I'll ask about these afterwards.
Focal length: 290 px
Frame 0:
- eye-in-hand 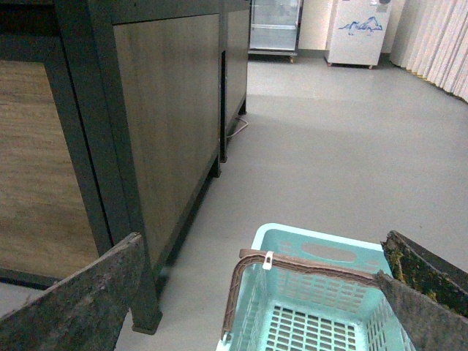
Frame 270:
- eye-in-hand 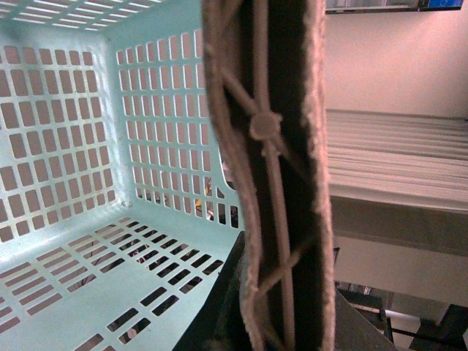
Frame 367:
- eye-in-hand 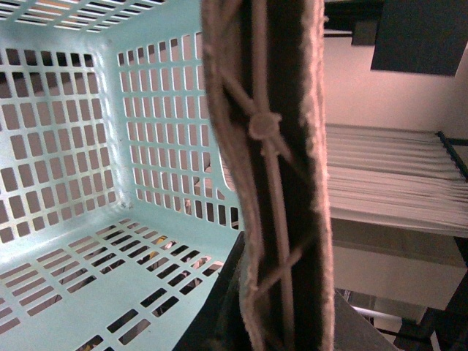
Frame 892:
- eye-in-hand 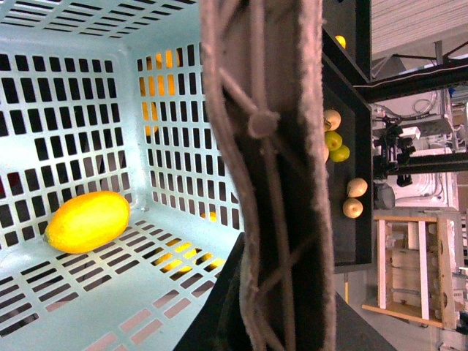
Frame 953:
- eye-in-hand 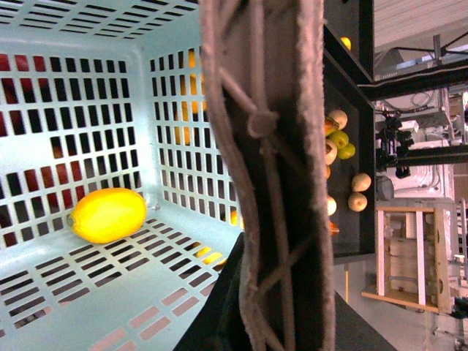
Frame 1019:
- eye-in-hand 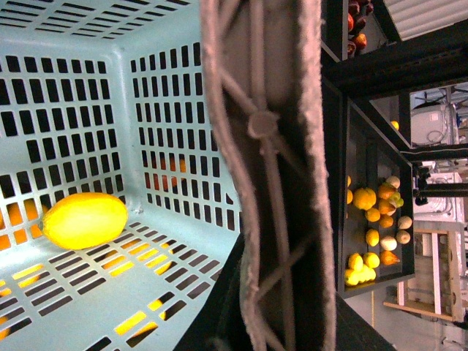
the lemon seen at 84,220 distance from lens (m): 0.28
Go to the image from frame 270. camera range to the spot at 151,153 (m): 0.33
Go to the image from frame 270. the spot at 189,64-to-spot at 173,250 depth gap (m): 0.04
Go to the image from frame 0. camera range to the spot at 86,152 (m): 0.39
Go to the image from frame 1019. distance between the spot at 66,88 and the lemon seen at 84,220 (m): 0.13
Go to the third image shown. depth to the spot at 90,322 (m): 0.23
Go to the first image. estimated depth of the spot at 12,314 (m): 0.06
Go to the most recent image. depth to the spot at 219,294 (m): 0.08
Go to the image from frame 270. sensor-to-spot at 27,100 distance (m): 0.26
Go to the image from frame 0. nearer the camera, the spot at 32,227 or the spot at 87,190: spot at 87,190
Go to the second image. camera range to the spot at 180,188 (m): 0.31
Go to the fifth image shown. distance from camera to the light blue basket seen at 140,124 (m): 0.34
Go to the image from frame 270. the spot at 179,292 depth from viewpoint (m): 0.24
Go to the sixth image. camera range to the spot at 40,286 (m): 0.25
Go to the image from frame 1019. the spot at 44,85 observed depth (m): 0.27
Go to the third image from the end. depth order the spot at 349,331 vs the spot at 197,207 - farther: spot at 197,207
